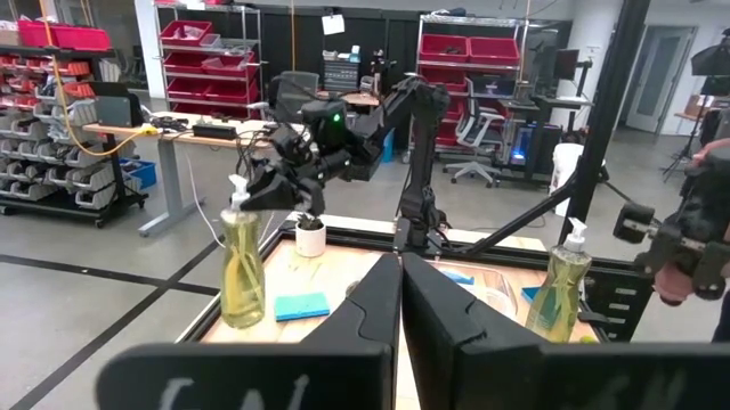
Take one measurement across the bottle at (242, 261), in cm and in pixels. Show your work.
True span ≈ 24.6 cm
Endpoints: (242, 177), (242, 327)
Span in the image = 327 - 177 = 150 px
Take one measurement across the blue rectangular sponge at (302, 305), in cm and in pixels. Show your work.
True span ≈ 10.2 cm
Endpoints: (274, 309), (327, 303)
Span in the image = √((327 - 274)² + (309 - 303)²) = 53 px
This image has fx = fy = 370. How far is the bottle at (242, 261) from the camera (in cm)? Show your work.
Depth = focal length × true span / span in the image = 370 × 24.6 / 150 = 60.7 cm
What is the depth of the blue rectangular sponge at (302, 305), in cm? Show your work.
Depth = focal length × true span / span in the image = 370 × 10.2 / 53 = 71.2 cm
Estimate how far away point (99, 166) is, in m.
2.65
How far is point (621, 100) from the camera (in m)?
0.75
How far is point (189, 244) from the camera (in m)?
2.57
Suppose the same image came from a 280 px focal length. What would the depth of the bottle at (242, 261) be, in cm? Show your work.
Depth = focal length × true span / span in the image = 280 × 24.6 / 150 = 45.9 cm
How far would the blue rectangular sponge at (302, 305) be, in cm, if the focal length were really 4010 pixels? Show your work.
Depth = focal length × true span / span in the image = 4010 × 10.2 / 53 = 771.7 cm
